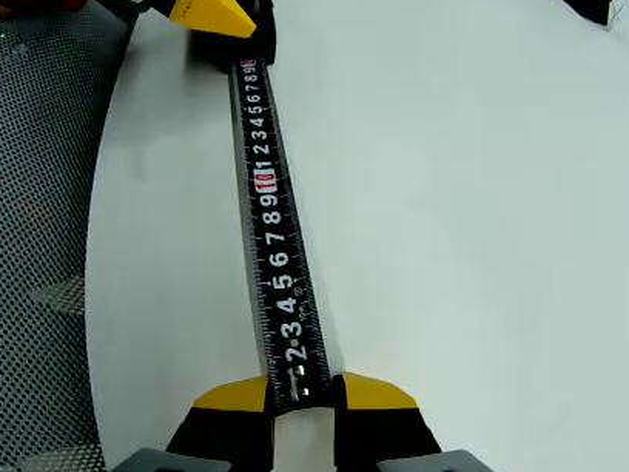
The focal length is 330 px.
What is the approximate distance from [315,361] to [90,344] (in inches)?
4.79

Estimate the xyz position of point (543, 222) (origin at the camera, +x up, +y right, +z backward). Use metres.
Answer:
(0.005, 0.129, -0.151)

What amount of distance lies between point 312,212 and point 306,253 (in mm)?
21

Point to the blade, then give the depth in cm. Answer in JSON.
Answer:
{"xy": [267, 209], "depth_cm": 14.2}

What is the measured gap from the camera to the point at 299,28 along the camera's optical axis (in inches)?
8.48

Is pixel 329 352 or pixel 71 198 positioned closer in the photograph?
pixel 329 352

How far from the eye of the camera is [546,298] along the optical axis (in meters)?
0.137

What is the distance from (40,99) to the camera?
0.547 feet

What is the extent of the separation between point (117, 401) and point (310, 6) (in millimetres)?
310

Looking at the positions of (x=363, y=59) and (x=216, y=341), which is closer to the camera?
(x=216, y=341)

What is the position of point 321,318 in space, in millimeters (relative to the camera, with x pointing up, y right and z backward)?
(-36, 3, -141)

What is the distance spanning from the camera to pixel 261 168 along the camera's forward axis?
0.496ft

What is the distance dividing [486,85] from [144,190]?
232mm

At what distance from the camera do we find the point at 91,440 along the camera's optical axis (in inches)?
4.96

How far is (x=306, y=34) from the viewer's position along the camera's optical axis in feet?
0.695

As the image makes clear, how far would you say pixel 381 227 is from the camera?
0.154 m

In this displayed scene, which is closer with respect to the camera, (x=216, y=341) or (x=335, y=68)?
(x=216, y=341)

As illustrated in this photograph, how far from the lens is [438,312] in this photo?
0.139 meters
